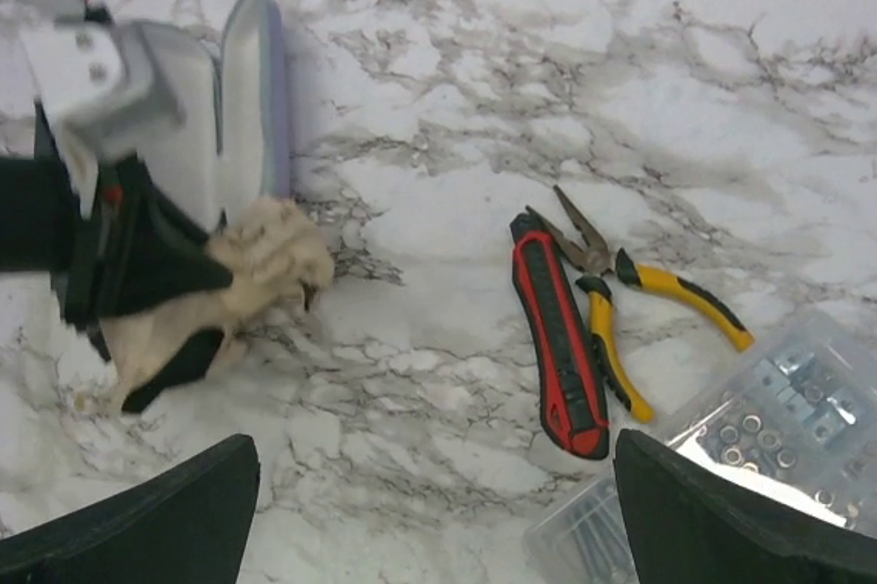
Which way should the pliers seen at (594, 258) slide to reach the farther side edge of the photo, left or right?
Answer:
left
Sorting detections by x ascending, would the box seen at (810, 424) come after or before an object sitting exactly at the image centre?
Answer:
after
